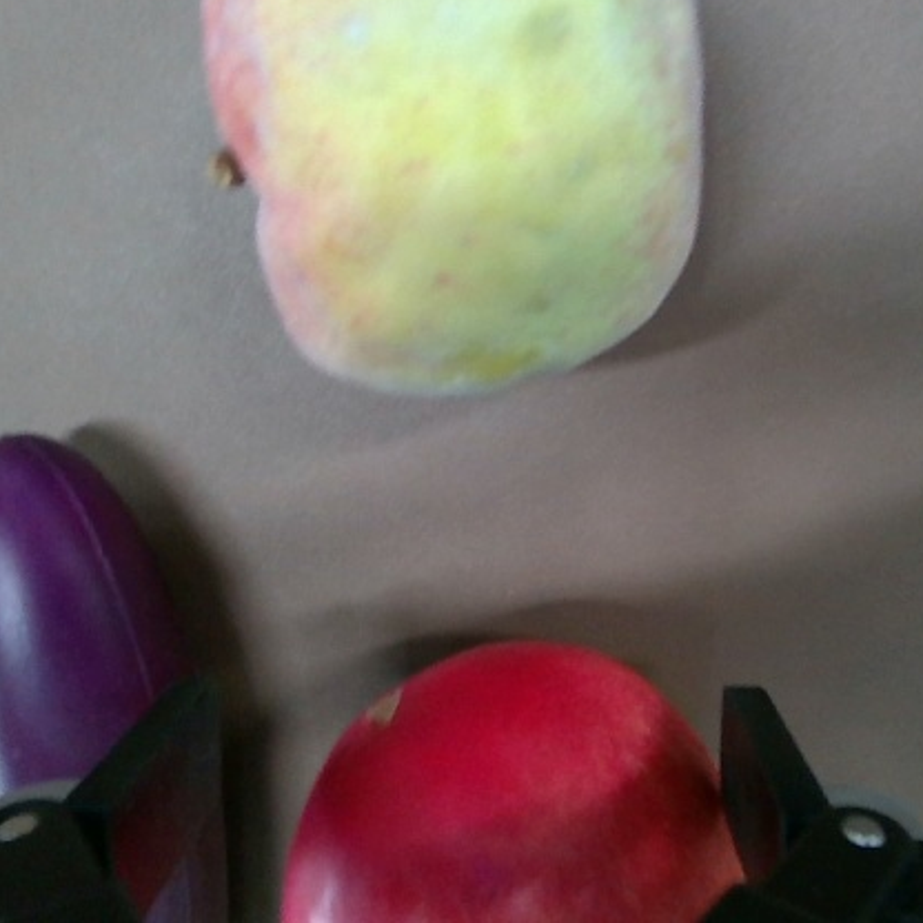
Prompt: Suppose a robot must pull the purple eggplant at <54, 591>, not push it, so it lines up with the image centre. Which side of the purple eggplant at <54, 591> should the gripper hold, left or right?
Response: right

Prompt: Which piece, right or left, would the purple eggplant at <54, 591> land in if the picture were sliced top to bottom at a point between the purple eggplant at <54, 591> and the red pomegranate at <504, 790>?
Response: left

